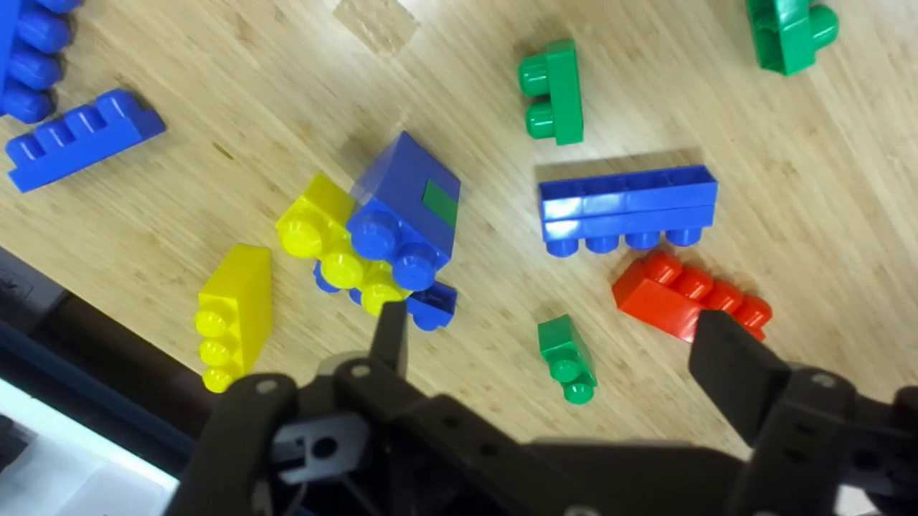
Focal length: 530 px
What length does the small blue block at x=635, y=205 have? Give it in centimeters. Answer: 12.6 cm
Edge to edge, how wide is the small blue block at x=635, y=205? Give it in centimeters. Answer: 5.9 cm
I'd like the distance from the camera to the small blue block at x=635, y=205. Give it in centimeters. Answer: 39.3 cm
